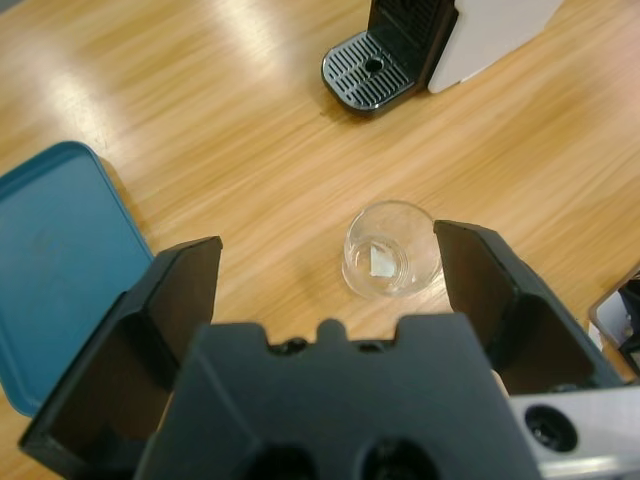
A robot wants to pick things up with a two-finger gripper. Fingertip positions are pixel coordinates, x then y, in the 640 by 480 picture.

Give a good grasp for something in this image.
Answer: [[401, 275], [413, 305]]

